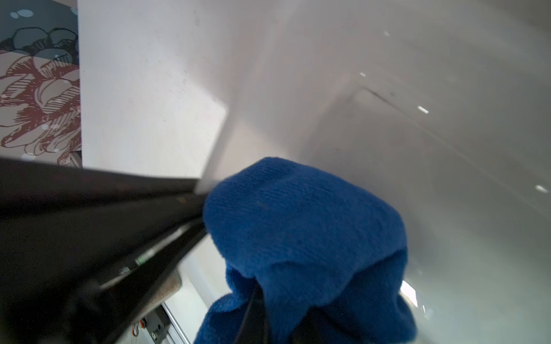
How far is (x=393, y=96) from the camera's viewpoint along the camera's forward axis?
100 mm

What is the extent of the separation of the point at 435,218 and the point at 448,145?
3.5 cm

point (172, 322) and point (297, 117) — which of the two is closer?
point (297, 117)

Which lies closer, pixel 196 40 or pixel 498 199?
pixel 498 199

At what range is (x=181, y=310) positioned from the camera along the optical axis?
277mm

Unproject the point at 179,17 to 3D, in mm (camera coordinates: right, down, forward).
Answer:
(-88, -131, 177)

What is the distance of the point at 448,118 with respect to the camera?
3.53 inches

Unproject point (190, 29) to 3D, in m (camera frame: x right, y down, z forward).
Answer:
(-0.075, -0.117, 0.172)

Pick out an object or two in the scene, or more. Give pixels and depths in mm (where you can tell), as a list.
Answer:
- blue cloth (298, 223)
- translucent lunch box (417, 134): 97 mm

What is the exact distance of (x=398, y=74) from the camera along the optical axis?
3.82 inches

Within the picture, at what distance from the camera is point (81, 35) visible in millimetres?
309

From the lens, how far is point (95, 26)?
0.903ft

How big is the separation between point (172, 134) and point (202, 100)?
0.06 m

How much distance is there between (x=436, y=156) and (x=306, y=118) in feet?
0.23

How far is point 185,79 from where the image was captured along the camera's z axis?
0.611 ft

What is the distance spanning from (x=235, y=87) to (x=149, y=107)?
14.0 centimetres

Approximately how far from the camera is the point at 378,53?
0.328 ft

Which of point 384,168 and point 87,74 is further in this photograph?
point 87,74
